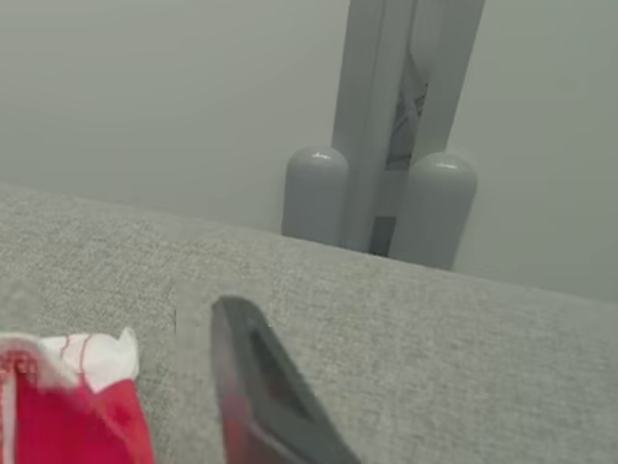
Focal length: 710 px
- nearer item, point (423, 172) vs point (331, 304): point (331, 304)
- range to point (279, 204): 512 mm
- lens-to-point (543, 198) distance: 482 mm
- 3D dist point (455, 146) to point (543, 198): 59 mm
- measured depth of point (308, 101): 466 mm
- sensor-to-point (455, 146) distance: 475 mm
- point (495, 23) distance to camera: 430 mm
